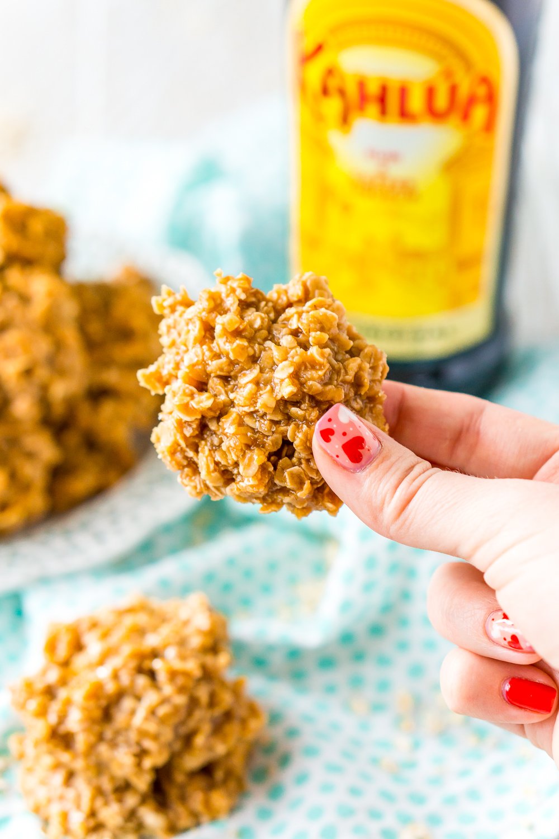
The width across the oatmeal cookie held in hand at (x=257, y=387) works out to 57 mm.
